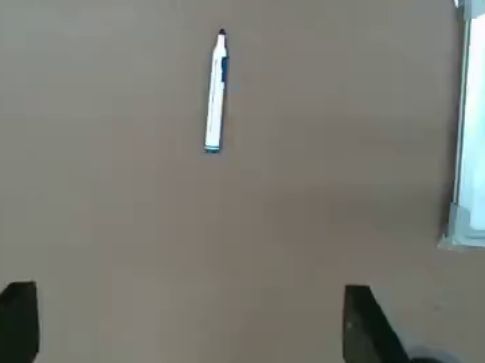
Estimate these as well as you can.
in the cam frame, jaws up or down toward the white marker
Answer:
up
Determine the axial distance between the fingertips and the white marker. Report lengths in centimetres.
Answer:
43.2 cm
